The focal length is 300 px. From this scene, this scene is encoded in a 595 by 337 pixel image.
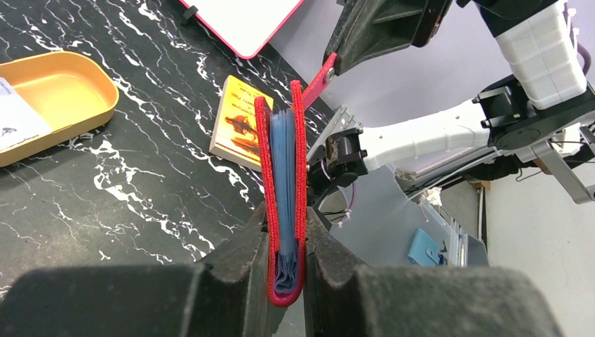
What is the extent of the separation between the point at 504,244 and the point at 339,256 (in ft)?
10.677

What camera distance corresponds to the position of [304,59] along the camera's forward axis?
78.0 cm

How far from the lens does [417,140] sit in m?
0.495

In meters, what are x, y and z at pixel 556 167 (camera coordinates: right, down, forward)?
(0.595, -0.009, 0.675)

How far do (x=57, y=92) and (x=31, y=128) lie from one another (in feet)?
0.271

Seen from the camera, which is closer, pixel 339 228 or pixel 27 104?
pixel 27 104

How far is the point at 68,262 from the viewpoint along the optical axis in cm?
34.5

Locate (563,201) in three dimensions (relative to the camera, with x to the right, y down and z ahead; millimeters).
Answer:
(2287, 251, 2519)

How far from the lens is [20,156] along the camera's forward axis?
34.3cm

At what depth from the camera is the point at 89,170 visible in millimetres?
399

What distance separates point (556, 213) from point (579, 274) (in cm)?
59.1

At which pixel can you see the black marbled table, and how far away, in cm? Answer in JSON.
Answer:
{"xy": [140, 175], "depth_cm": 43.6}

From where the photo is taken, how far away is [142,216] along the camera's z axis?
414 mm

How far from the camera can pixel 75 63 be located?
41.7cm

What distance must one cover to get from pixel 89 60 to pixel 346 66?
401 mm

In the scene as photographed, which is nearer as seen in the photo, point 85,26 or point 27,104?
point 27,104

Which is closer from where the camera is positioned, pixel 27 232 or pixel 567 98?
pixel 27 232

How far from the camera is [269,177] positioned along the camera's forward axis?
0.352ft

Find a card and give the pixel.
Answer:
[13,123]
